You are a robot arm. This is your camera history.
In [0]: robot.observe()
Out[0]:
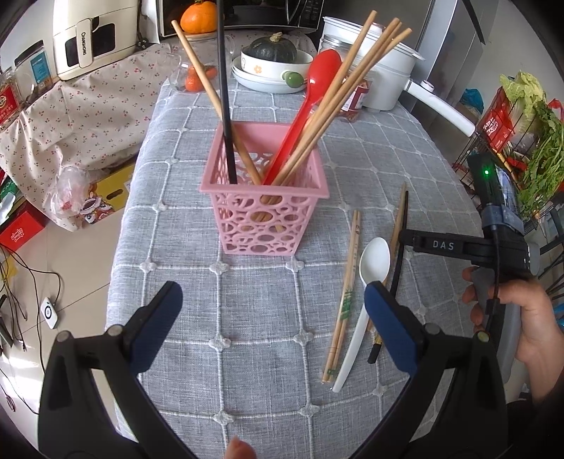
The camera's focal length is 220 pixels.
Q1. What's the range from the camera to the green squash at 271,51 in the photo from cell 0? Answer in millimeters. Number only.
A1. 314

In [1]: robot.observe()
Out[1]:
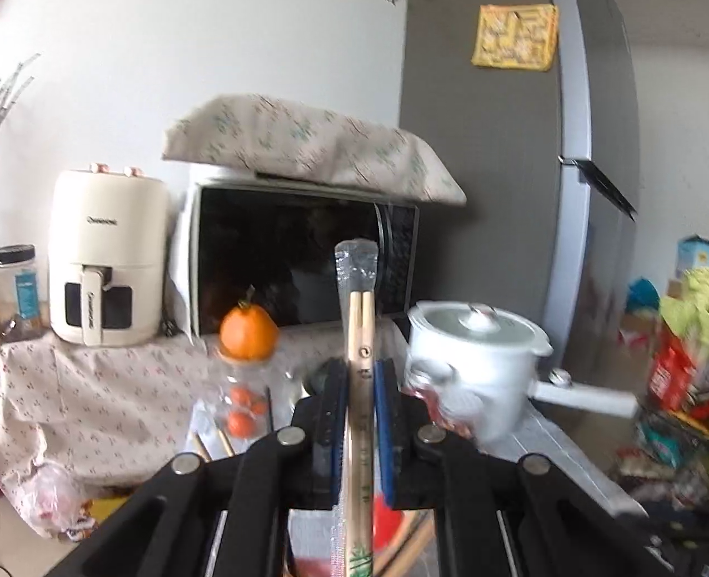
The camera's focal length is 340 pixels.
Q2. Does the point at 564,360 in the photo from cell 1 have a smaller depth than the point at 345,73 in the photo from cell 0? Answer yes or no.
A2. No

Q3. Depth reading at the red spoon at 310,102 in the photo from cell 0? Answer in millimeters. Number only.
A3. 141

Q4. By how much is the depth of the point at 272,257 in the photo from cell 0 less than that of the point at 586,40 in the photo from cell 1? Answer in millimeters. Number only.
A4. 271

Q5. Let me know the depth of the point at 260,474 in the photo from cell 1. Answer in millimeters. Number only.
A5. 64

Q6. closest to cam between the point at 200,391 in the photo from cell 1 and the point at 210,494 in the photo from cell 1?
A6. point at 210,494 in the photo from cell 1

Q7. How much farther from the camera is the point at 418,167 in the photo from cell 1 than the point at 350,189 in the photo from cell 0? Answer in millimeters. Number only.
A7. 379

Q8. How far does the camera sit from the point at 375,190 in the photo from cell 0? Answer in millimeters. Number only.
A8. 274

